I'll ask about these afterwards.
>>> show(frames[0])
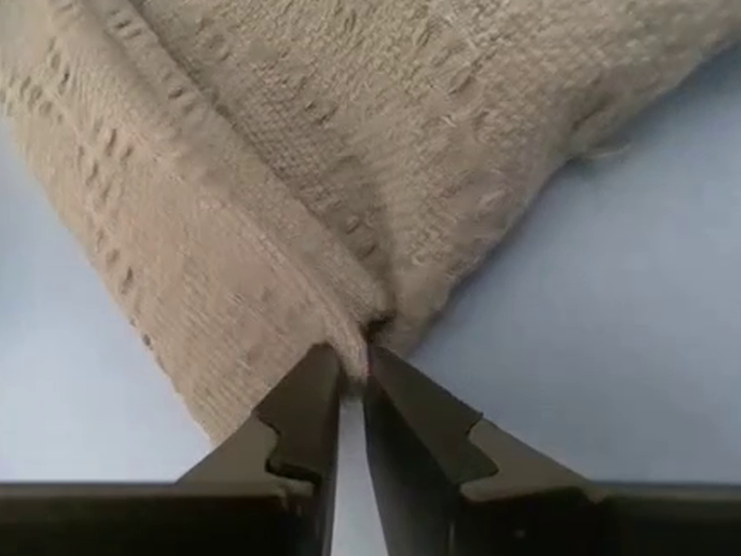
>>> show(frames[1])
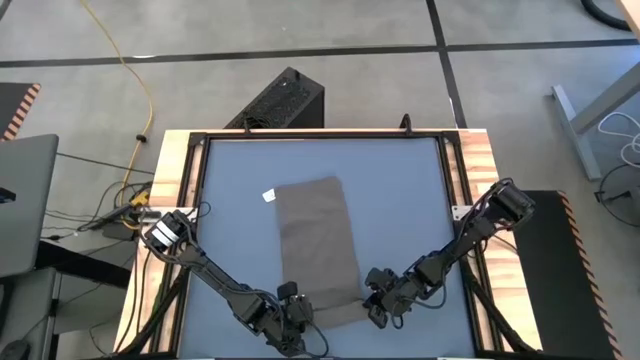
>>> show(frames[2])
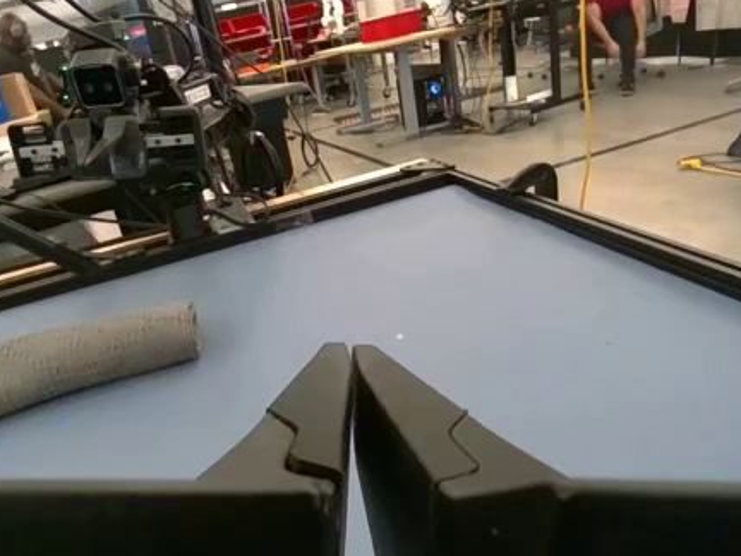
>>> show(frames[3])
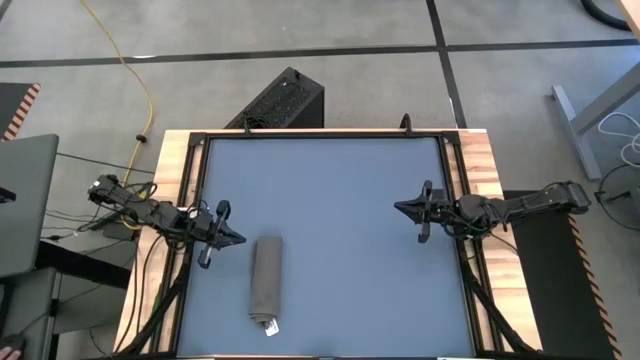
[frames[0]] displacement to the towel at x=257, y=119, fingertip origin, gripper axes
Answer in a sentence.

To bring the fingertips to the towel at x=257, y=119, the gripper must move 1.9 cm to the left, 4.4 cm up and 4.7 cm forward.

